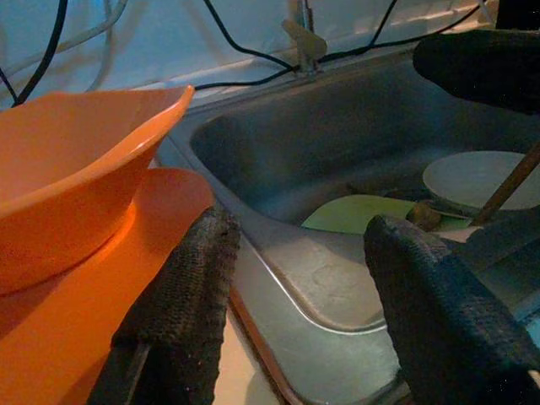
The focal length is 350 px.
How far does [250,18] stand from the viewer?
0.495 m

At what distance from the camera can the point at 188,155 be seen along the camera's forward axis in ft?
1.108

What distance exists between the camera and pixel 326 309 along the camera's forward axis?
13.9cm

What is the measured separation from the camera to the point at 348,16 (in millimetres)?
572

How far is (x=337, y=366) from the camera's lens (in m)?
0.115

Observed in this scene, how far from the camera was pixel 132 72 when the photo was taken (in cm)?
46.8

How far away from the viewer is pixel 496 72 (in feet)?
0.430

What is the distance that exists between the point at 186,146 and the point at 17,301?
8.75 inches

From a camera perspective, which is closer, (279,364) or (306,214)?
(279,364)

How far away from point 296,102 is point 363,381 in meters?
0.428

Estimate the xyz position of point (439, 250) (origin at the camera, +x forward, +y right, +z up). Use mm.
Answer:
(74, 36, -10)

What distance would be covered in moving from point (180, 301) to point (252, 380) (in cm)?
7.0

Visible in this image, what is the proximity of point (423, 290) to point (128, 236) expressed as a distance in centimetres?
18.2

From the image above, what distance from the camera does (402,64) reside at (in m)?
0.510

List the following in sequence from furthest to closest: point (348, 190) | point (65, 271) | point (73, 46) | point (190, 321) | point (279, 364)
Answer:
point (348, 190)
point (73, 46)
point (65, 271)
point (279, 364)
point (190, 321)

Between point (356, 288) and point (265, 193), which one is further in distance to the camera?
point (265, 193)

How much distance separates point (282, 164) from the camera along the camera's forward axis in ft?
1.665

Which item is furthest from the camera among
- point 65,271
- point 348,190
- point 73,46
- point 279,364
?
point 348,190

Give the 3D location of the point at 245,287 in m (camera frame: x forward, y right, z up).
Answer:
(0.159, -0.013, -0.039)

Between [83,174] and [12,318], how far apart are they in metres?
0.094

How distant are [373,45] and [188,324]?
63.8 centimetres

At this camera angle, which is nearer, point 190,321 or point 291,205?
point 190,321

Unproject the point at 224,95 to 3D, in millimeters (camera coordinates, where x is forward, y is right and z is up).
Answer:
(498, -71, 159)
